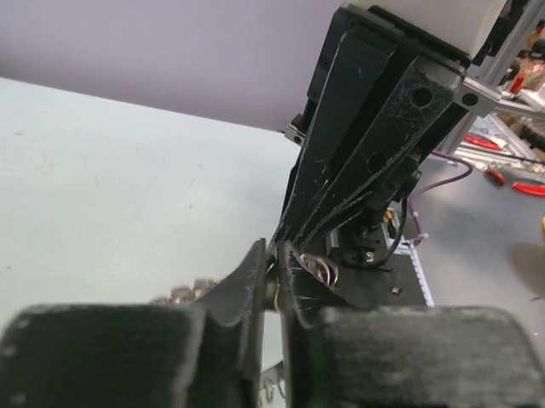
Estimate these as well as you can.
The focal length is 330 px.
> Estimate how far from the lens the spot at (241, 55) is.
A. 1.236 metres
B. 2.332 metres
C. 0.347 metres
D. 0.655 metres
D
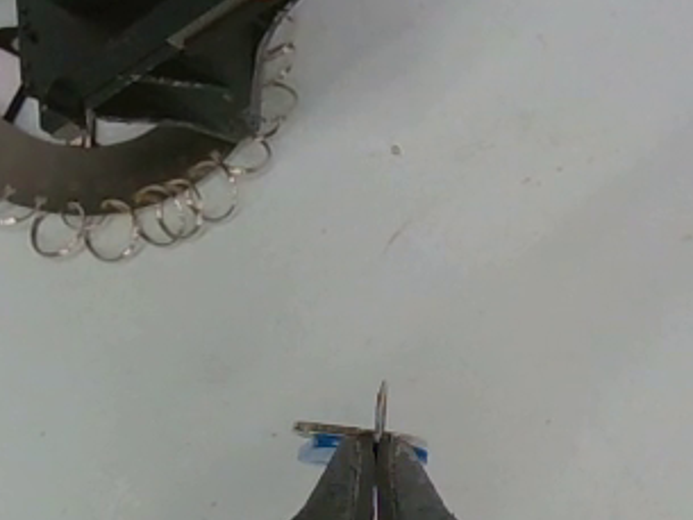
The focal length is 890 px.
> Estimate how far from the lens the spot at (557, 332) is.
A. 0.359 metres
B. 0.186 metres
A
